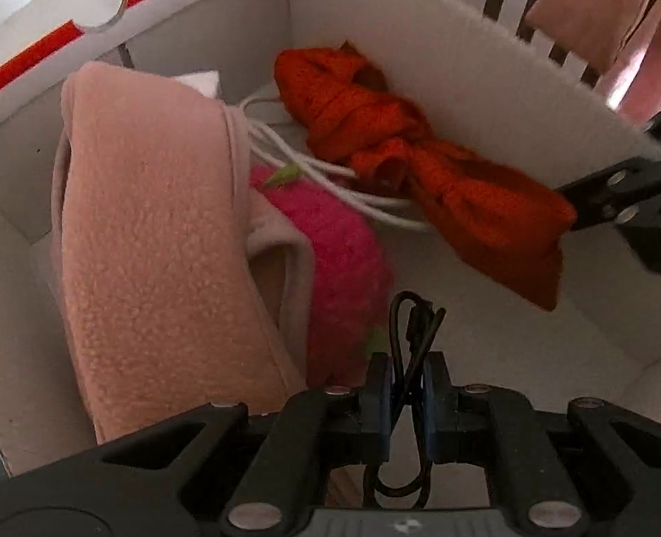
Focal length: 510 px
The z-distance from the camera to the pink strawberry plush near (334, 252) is one hundred seventy-five millimetres.
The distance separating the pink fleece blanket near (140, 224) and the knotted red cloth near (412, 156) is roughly one hundred seven millimetres.
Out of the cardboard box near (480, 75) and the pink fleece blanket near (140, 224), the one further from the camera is the cardboard box.
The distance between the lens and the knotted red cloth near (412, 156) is one hundred ninety-one millimetres.
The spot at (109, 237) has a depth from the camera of one hundred twenty-six millimetres.
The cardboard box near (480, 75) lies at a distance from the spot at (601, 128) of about fifty-four millimetres.
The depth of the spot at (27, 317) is one hundred eighty-nine millimetres.
